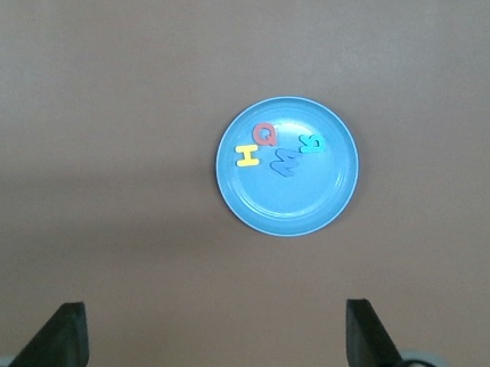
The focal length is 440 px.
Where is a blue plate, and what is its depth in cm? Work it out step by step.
Position in the image: (287, 154)
Endpoints: (217, 166), (357, 166)
Size in pixels = 357 - 217 = 140 px
Actual size: about 19.4 cm
Depth = focal length * actual size / size in pixels = 440 * 19.4 / 140 = 61.0 cm
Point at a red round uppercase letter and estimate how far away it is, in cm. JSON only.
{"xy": [270, 140], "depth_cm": 62.5}
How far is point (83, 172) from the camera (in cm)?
64.7
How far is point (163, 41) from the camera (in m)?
0.624
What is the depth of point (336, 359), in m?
0.657
